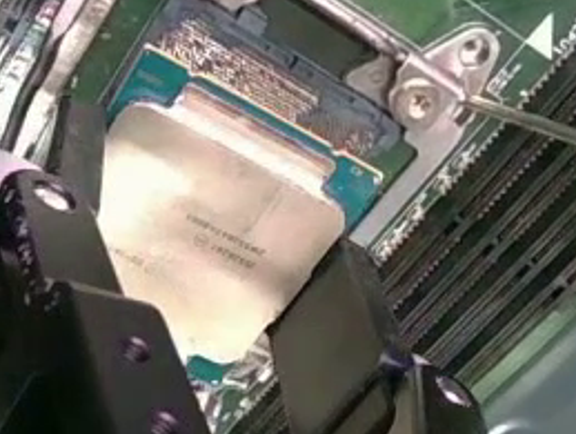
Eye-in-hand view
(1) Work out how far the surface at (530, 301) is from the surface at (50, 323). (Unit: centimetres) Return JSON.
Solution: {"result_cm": 13.9}
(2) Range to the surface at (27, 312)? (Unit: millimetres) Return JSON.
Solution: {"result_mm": 91}
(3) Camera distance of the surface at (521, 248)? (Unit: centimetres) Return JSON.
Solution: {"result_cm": 19.6}
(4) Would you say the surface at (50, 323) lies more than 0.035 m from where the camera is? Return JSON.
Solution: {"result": true}
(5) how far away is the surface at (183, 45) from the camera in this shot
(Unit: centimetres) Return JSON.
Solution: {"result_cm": 16.0}
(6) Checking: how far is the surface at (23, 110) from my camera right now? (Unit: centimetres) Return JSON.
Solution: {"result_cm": 16.3}
